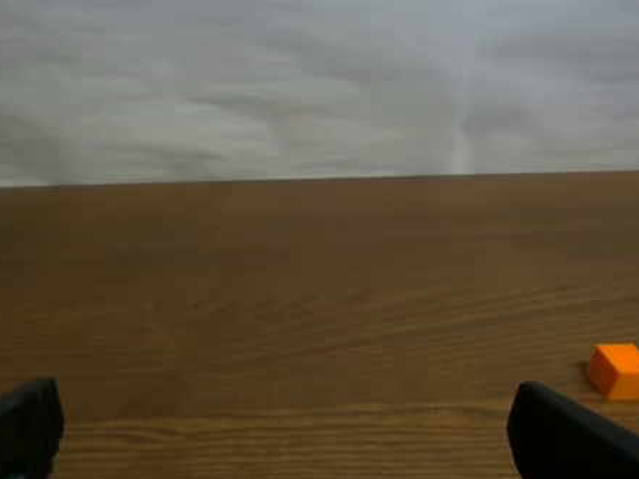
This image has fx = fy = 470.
The distance from the camera to the orange cube at (622, 370) is 31.9 cm.
The distance from the camera to the white wall at (290, 78) is 56.9 cm.
The distance from the camera to the surface at (573, 49) is 59.7 cm.
The distance from the camera to the surface at (183, 319) is 38.0 cm.
